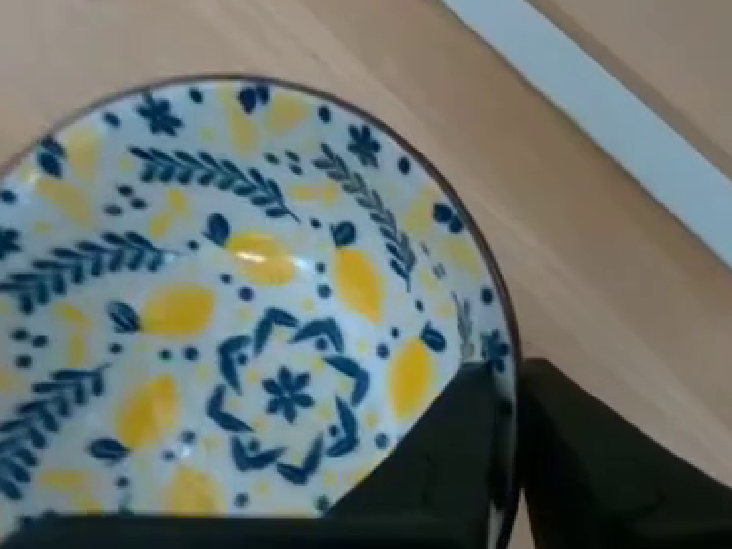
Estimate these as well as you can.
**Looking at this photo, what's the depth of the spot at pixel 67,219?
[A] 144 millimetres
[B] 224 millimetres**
[A]

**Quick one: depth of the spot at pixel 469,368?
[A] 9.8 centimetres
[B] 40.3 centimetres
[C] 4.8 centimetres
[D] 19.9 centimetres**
[A]

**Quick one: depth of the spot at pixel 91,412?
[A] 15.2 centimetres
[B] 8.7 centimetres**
[A]

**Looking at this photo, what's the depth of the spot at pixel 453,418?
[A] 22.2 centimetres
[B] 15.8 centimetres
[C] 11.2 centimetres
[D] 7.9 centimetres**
[D]

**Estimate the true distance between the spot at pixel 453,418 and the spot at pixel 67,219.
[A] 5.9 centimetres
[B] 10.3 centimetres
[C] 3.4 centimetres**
[B]

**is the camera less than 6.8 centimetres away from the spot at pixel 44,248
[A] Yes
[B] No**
[B]

